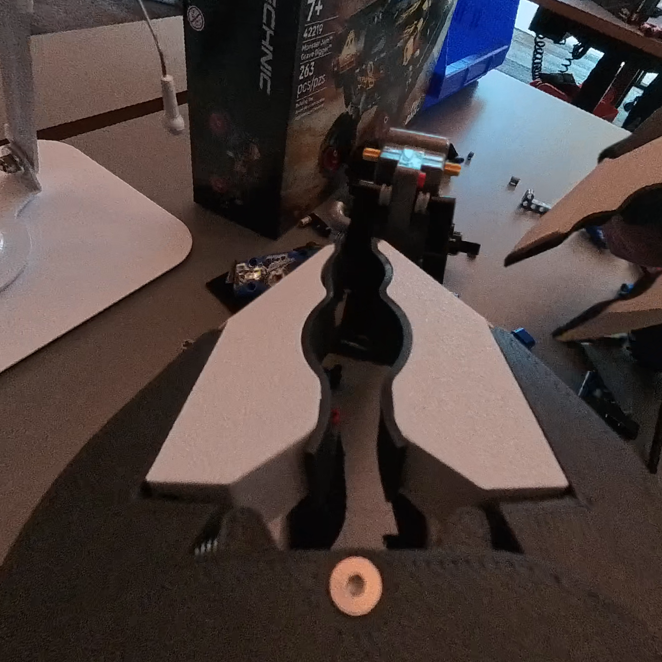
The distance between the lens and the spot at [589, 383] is 264 mm.
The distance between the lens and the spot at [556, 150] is 463 mm.
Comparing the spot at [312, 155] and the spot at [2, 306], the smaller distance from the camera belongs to the spot at [2, 306].
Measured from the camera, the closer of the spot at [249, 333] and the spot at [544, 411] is the spot at [544, 411].
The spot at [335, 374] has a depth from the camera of 233 mm.
